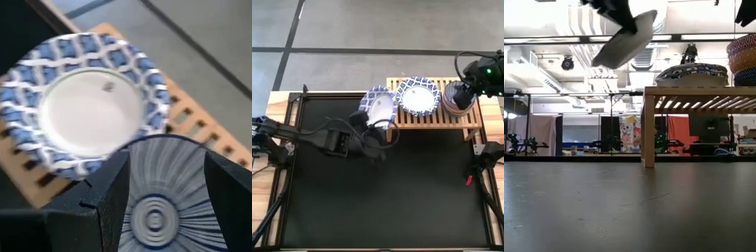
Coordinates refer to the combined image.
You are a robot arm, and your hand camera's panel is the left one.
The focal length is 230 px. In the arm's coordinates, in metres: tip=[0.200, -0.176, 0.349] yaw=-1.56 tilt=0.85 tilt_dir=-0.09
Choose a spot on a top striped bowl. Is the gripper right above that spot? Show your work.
Top striped bowl: pixel (156, 209)
Going straight down, the gripper lands at: (152, 197)
Gap right in the image ≈ 0.005 m
Gap up in the image ≈ -0.008 m
Image right, in the arm's axes = (cos(yaw), sin(yaw)) = (cos(-1.56), sin(-1.56)) = (0.011, -1.000)
Image up, in the arm's axes = (-sin(yaw), cos(yaw)) = (1.000, 0.011)
Move = gap right × image right + gap up × image up = 0.005 × (0.011, -1.000) + (-0.008) × (1.000, 0.011) = (-0.008, -0.005) m
Target = tip + move = (0.200, -0.176) + (-0.008, -0.005) = (0.192, -0.181) m
Length of the move = √((-0.008)² + (-0.005)²) = 0.009 m
Lined up (within 0.02 m)? 0.009 < 0.02, so yes
